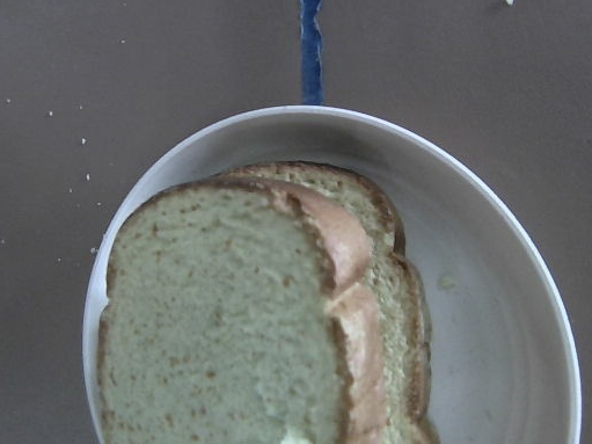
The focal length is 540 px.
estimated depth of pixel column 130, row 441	6.7in.
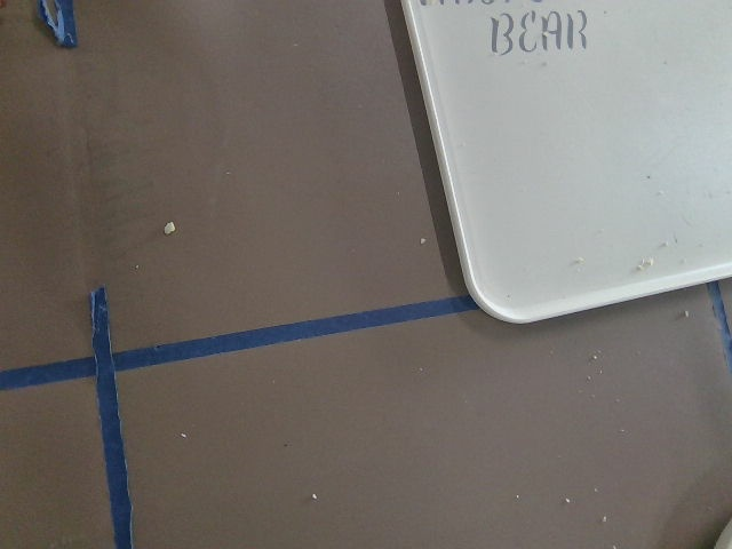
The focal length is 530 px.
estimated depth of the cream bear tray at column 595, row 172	14.2in.
